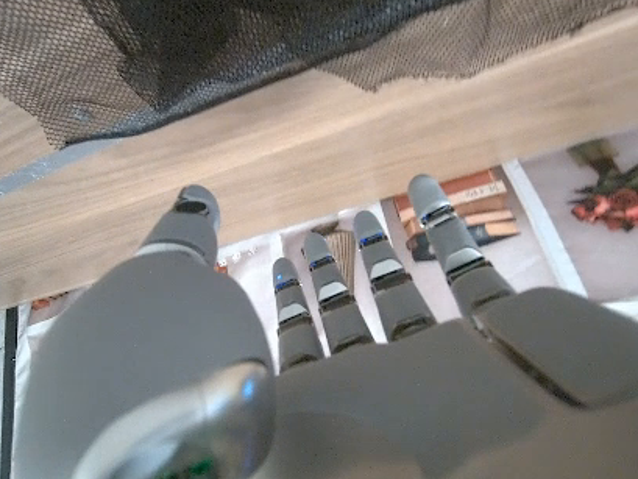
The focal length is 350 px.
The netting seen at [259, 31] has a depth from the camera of 243 mm.
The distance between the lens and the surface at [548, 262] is 418 mm.
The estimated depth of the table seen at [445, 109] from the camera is 360 mm.
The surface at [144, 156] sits 327 mm from the camera.
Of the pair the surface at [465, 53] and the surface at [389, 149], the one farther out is the surface at [389, 149].
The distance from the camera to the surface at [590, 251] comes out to 412 mm.
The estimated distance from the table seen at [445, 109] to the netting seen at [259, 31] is 201 mm.
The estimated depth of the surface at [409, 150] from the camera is 409 mm.
